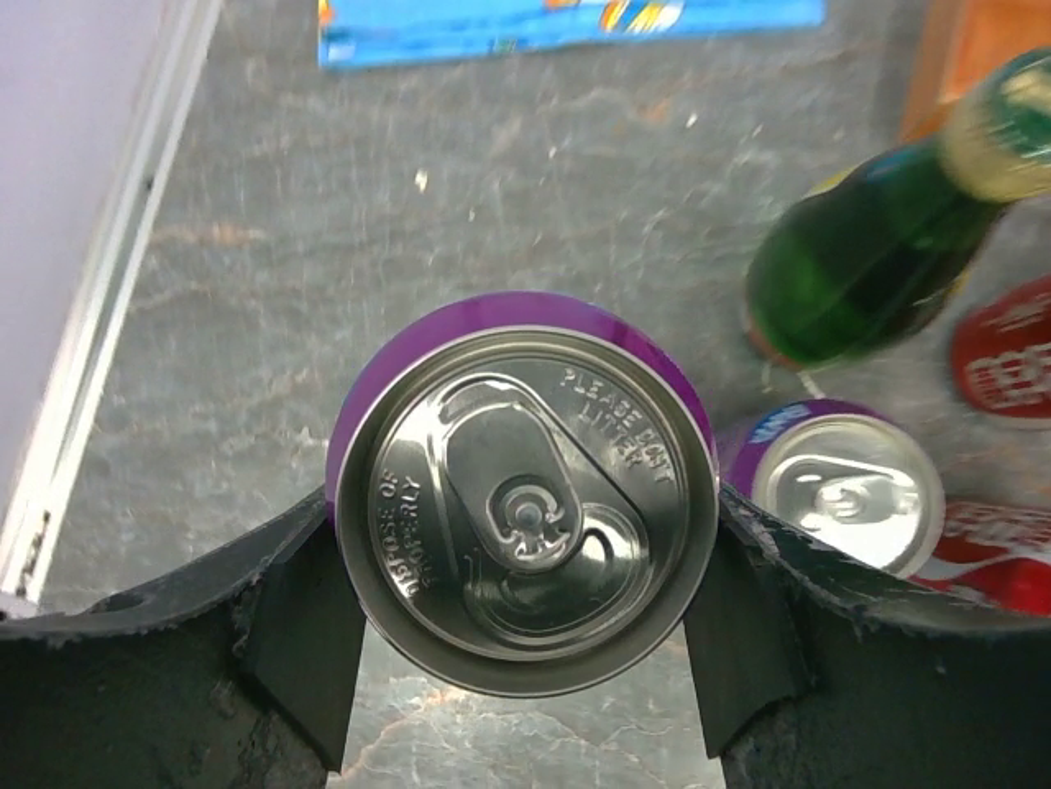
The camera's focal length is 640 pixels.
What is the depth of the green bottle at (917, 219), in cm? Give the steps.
Physical size: about 4.5 cm
Opposite edges: (877, 158), (960, 284)
Size in the image = sqrt((960 - 877)^2 + (284 - 158)^2) = 151 px
Depth = focal length * physical size / size in the image = 640 * 4.5 / 151 = 19.1 cm
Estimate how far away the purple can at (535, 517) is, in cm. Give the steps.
Physical size: about 6.1 cm
Opposite edges: (463, 301), (590, 683)
Size in the image = sqrt((590 - 463)^2 + (683 - 301)^2) = 403 px
Depth = focal length * physical size / size in the image = 640 * 6.1 / 403 = 9.7 cm
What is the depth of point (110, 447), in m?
0.35
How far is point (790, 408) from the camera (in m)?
0.21
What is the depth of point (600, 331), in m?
0.10
